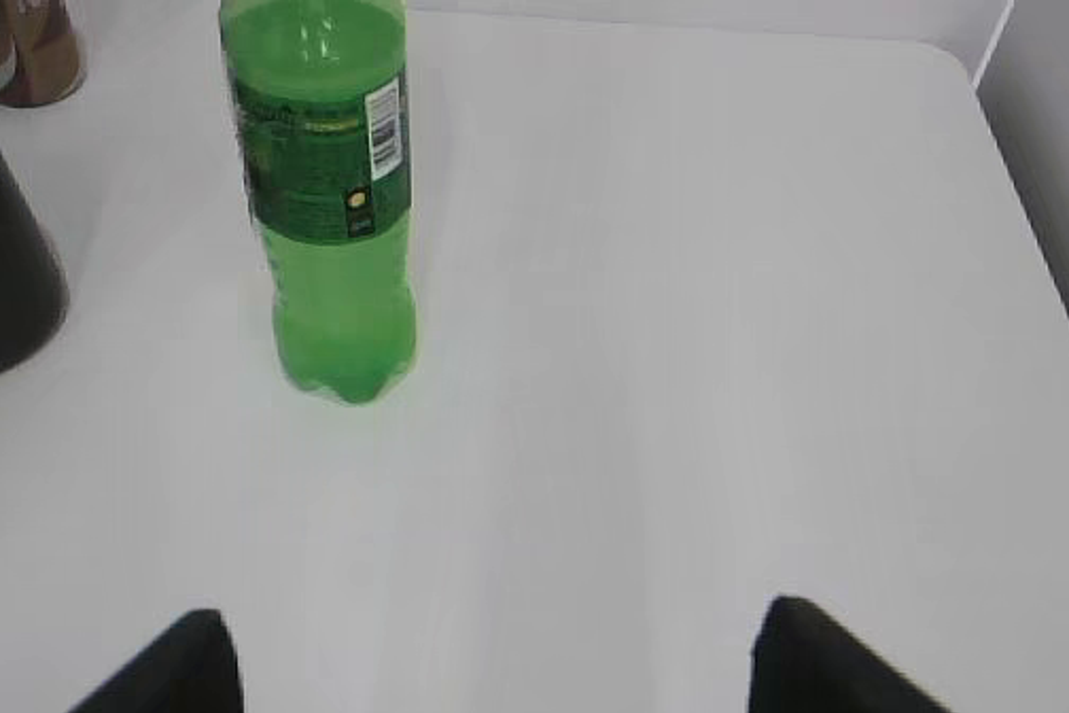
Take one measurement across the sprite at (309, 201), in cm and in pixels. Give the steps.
Physical size ≈ 5.7 cm
Opposite edges: (249, 204), (410, 198)
Size in the image = √((410 − 249)² + (204 − 198)²) = 161 px
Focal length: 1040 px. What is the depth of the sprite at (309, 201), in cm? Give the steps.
Depth = focal length × physical size ÷ size in the image = 1040 × 5.7 ÷ 161 = 36.8 cm
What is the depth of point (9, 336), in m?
0.431
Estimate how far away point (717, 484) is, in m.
0.422
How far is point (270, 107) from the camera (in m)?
0.330
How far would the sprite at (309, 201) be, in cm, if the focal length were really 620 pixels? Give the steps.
Depth = focal length × physical size ÷ size in the image = 620 × 5.7 ÷ 161 = 22.0 cm
